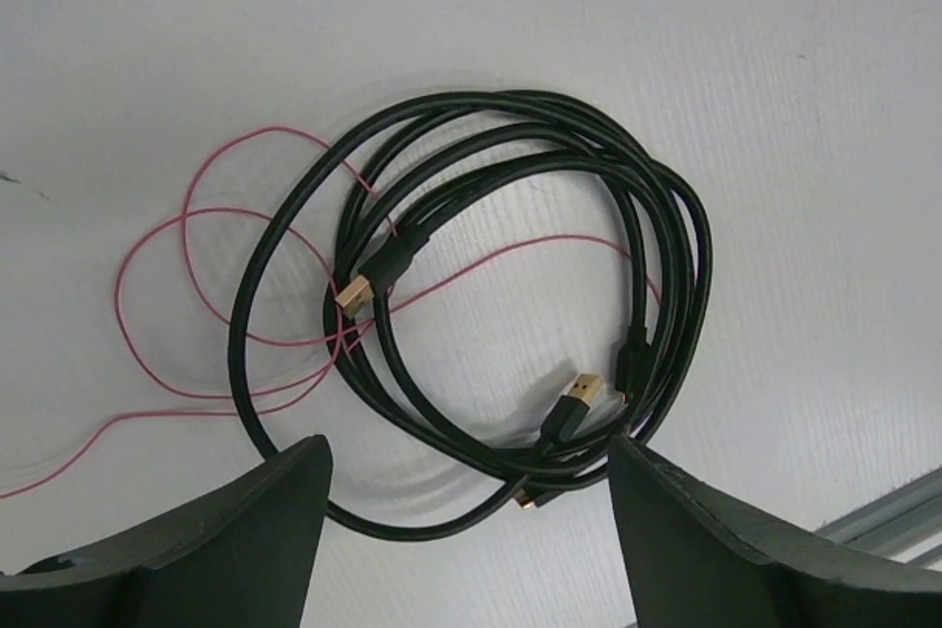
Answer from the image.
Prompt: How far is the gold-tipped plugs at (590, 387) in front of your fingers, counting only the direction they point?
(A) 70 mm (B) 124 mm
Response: A

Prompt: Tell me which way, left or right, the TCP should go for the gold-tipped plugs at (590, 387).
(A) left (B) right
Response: B

